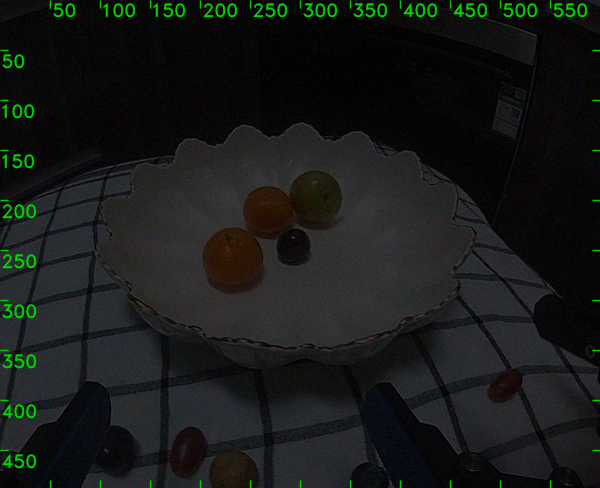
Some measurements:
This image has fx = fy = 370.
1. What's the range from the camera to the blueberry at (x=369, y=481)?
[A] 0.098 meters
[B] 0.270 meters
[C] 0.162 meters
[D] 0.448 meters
C
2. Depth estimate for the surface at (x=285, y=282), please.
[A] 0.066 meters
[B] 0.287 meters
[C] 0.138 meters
B
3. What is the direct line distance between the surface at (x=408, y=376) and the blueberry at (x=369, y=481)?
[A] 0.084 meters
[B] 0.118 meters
A
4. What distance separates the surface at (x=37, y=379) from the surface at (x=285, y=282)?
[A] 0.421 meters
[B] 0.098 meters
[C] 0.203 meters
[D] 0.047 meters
C
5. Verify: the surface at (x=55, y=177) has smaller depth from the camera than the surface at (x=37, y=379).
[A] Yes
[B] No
B
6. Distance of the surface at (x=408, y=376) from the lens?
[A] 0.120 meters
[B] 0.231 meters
B
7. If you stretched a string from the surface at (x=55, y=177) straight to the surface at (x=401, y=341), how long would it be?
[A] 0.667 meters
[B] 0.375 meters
A
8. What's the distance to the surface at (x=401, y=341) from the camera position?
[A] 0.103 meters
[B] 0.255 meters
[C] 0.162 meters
B
